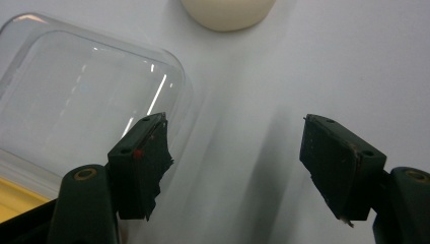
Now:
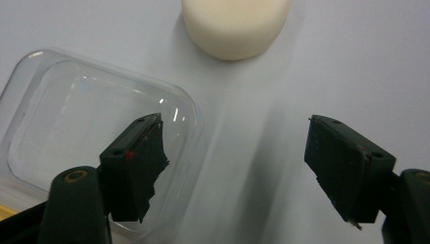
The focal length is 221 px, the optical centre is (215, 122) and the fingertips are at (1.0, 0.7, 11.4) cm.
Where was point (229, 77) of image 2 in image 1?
[222, 49]
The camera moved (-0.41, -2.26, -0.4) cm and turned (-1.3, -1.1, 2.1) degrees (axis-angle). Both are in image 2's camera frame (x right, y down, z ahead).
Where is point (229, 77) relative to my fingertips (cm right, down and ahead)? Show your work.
In image 1: (222, 49)
Lens distortion: small
Without the rotation = (222, 49) rotated by (1.3, 1.1, -2.1) degrees = (224, 43)
Disparity in y = 43 - 77 = -34 px
Pixels from centre = 43 - 122 = -79 px
Depth = (focal length * move down - pixels from centre * move ahead) / disparity = (221 * (-2.26) - (-79) * (-0.4)) / (-34) = (-499.46 - 31.6) / (-34) = -531.06 / (-34) = 15.6 cm
Right of the camera = (x - centre x) * depth / focal length = (229 - 215) * 15.6 / 221 = 1.0 cm
Down from the camera = (y - centre y) * depth / focal length = (77 - 122) * 15.6 / 221 = -3.2 cm
Offset = (right, down, depth) - fingertips = (1.0, -3.2, 15.6) - (1.0, 0.7, 11.4) = (0.0, -3.9, 4.2) cm
Would closing now pinch that exact spot? no
